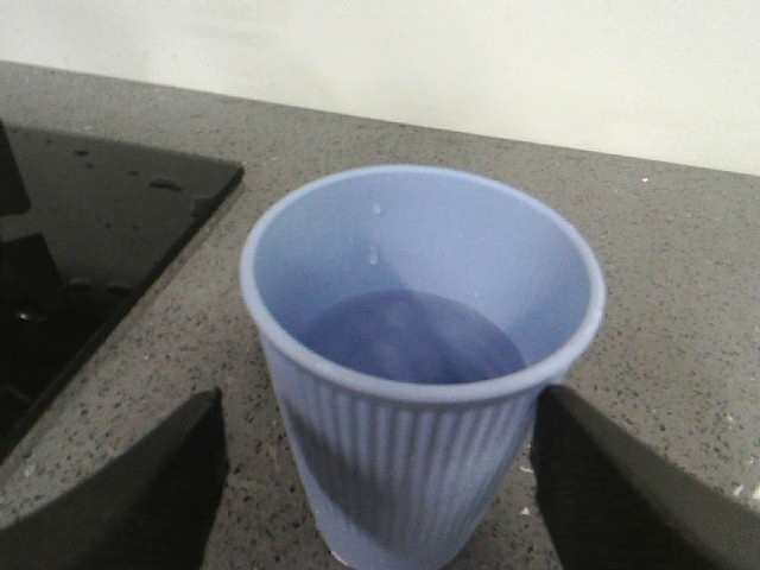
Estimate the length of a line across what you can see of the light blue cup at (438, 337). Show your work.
True size ≈ 9.5 cm
Edge pixels: (385, 166), (490, 501)
Size in pixels = √((490 − 385)² + (501 − 166)²) = 351 px
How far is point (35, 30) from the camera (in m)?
0.448
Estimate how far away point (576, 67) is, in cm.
37.5
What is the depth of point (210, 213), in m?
0.327
